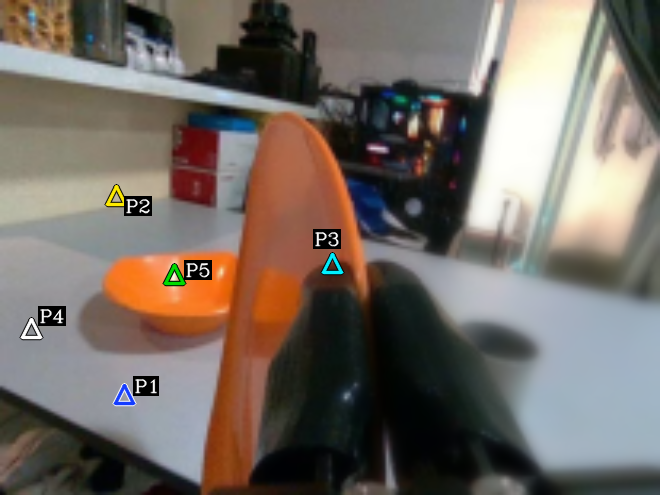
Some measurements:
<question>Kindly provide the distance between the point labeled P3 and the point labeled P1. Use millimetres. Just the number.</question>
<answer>349</answer>
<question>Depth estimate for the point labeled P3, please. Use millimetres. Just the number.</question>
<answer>89</answer>
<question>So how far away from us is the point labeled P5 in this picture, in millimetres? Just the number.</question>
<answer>543</answer>
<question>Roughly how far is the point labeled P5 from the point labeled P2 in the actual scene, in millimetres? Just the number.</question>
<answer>551</answer>
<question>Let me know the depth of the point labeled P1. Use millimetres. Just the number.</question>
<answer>362</answer>
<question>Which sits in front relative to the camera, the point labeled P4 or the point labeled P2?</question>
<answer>point labeled P4</answer>
